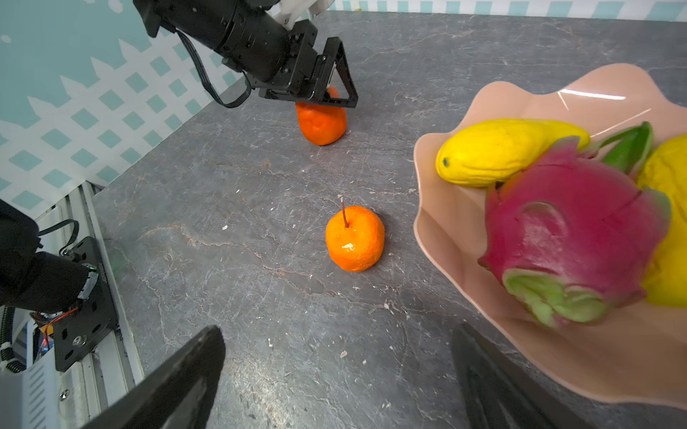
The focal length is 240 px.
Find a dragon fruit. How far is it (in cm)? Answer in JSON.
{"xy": [578, 228], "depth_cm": 12.9}
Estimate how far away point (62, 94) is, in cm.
45.6
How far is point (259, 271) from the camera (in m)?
0.28
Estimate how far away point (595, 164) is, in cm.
15.1
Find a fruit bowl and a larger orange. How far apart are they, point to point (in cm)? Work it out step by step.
Fruit bowl: pixel (619, 359), depth ≈ 13.7 cm
Larger orange: pixel (354, 242), depth ≈ 22.4 cm
Offset across the image ≈ 15.3 cm
Depth offset = 22.4 − 13.7 = 8.7 cm
Straight-line distance = √(offset across the image² + depth offset²) = √(15.3² + 8.7²) = 17.6 cm
